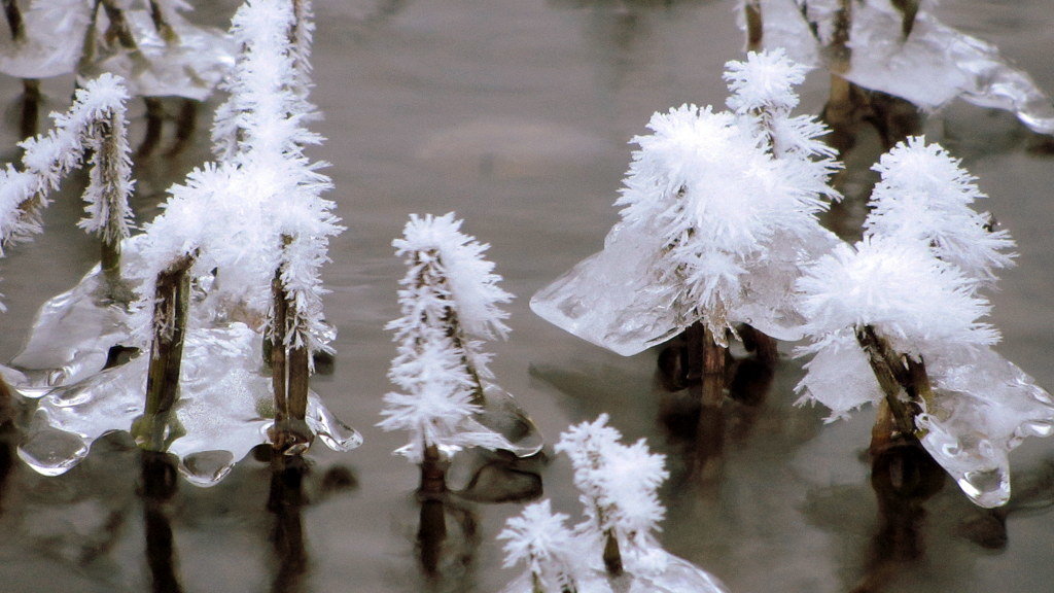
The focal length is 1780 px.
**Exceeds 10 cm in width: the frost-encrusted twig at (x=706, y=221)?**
Nope.

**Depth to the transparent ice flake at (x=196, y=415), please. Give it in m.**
Somewhere near 0.436 m.

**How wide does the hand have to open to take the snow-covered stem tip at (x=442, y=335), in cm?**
Somewhere near 2.7 cm.

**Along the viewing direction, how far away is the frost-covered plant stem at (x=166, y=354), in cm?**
I'd say 42.8 cm.

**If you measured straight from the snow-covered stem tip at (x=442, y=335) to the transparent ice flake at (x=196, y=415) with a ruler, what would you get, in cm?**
roughly 7.0 cm

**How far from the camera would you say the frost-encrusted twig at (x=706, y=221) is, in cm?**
It's about 42.5 cm away.

